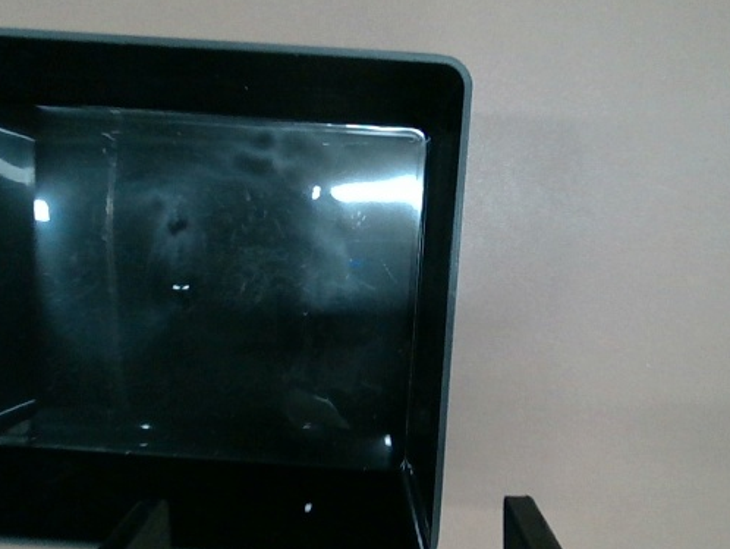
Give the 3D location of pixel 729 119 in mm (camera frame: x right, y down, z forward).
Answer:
(225, -96, 349)

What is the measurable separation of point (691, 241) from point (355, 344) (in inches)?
8.75

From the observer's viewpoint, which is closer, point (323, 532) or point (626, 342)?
point (323, 532)

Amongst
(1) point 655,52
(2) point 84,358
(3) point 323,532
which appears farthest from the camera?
(2) point 84,358

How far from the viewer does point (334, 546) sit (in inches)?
10.98

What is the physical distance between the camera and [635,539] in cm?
36.5

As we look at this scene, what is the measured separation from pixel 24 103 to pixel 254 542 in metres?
0.300

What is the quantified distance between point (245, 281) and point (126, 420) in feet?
0.405

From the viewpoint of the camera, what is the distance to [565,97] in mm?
352

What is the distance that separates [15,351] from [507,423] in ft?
1.074

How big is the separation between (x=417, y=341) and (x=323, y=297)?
66mm

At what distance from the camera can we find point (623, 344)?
0.359 metres

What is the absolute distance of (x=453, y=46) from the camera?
0.352 metres

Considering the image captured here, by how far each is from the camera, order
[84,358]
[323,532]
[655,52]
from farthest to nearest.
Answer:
[84,358]
[655,52]
[323,532]

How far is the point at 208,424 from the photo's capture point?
0.371m

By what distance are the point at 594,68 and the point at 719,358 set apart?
201 mm

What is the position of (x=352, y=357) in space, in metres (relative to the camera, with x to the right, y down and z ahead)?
(-0.008, 0.054, 0.365)

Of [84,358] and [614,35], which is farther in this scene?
[84,358]

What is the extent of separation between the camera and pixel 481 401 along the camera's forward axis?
364 mm

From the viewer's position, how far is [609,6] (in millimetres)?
348

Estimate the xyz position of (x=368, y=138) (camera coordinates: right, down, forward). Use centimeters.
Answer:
(0.2, -8.4, 35.7)

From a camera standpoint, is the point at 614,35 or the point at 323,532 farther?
the point at 614,35

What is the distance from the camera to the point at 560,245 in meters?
0.357
